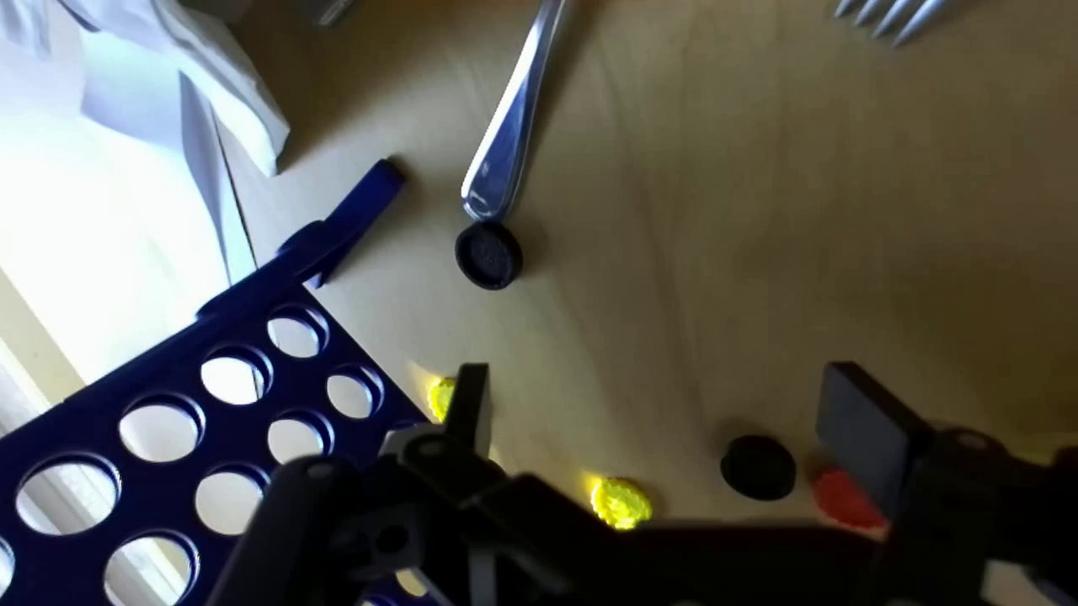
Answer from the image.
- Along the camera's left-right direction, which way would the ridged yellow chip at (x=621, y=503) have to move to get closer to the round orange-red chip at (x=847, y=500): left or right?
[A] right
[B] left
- A
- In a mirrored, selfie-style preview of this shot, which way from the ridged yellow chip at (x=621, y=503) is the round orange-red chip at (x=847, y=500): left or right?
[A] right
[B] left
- B
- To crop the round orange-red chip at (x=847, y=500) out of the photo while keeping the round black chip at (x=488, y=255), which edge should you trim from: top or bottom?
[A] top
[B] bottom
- B
